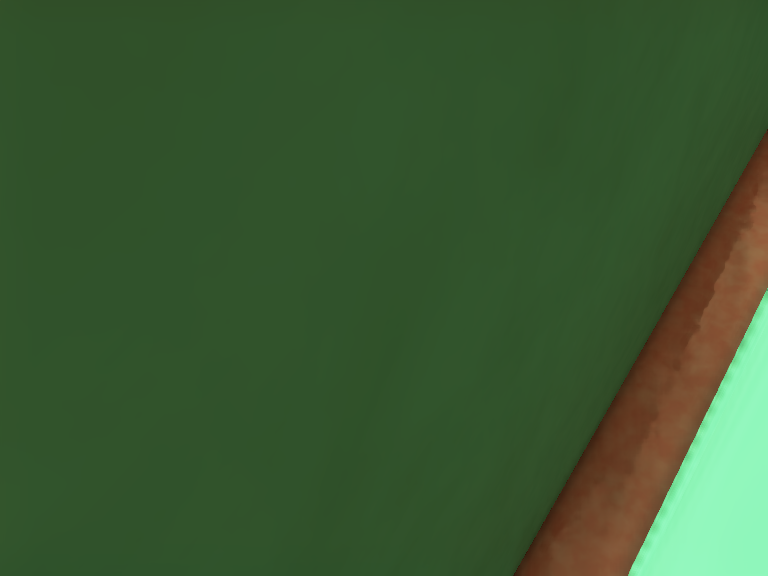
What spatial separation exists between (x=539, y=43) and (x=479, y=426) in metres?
0.424

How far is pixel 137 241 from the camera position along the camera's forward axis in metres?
0.238

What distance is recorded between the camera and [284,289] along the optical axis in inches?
12.68

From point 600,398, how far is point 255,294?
1.239 m

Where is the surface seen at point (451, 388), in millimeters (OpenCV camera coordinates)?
(64, 95, 584)

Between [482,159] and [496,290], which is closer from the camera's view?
[482,159]

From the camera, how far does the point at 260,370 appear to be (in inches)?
13.11

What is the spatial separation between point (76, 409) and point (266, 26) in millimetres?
170

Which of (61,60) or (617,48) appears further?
(617,48)

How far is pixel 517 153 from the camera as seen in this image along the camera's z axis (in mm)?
493

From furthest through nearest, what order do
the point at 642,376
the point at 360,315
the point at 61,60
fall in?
the point at 642,376 > the point at 360,315 > the point at 61,60

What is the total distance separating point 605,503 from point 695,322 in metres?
0.572

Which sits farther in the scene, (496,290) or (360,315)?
(496,290)

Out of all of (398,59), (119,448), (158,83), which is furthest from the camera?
(398,59)

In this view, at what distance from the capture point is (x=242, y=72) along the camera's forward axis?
0.808 feet

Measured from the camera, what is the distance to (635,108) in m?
0.711

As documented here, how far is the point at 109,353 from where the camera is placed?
24.8 cm

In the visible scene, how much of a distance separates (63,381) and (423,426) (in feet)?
1.230

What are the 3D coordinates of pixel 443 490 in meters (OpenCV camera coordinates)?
(0.067, 0.227, 0.692)

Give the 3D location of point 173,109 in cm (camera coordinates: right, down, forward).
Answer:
(-7.8, -6.6, 22.8)

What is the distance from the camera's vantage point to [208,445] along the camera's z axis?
32.2 cm

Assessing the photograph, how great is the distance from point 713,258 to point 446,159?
1.645 m

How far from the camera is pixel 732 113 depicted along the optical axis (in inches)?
51.45
